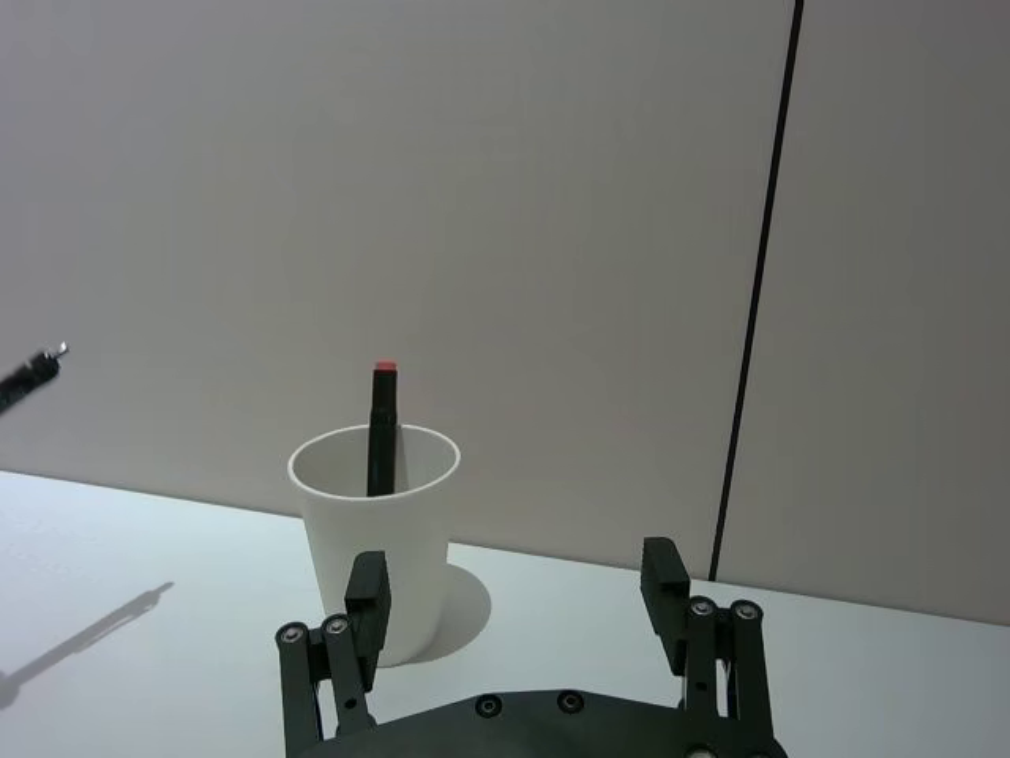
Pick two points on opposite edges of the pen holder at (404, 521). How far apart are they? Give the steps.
Physical span ~ 7.1 cm
Opposite edges: (306, 535), (445, 551)
Span in the image = sqrt((445 - 306)**2 + (551 - 535)**2) = 140 px
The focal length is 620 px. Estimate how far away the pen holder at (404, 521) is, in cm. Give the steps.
Distance = focal length * physical span / span in the image = 620 * 7.1 / 140 = 31.4 cm
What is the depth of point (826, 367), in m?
0.344
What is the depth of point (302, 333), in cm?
42.0
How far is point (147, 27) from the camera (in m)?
0.377
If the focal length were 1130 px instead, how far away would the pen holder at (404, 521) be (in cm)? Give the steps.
Distance = focal length * physical span / span in the image = 1130 * 7.1 / 140 = 57.3 cm
